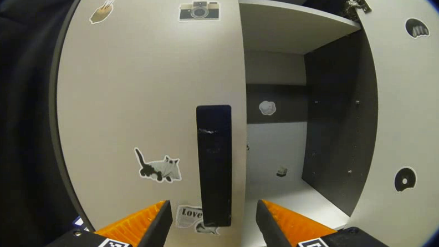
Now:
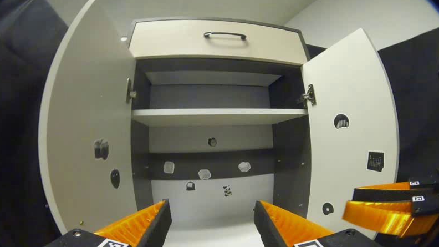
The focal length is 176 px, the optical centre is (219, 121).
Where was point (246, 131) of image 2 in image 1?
[271, 62]
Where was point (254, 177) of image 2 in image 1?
[280, 126]
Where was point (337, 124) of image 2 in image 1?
[413, 31]
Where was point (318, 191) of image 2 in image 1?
[387, 149]
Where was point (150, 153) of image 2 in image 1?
hidden
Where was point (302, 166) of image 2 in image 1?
[356, 108]
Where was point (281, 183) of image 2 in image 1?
[316, 138]
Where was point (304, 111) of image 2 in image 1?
[356, 22]
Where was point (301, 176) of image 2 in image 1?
[353, 125]
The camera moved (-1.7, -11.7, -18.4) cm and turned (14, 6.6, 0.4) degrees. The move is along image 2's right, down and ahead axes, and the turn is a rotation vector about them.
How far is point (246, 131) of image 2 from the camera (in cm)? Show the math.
In image 1: (271, 62)
Lens distortion: too large to triangulate
Depth ≈ 69.4 cm
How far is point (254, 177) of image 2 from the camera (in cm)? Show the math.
In image 1: (280, 126)
Lens distortion: too large to triangulate
Depth ≈ 67.2 cm
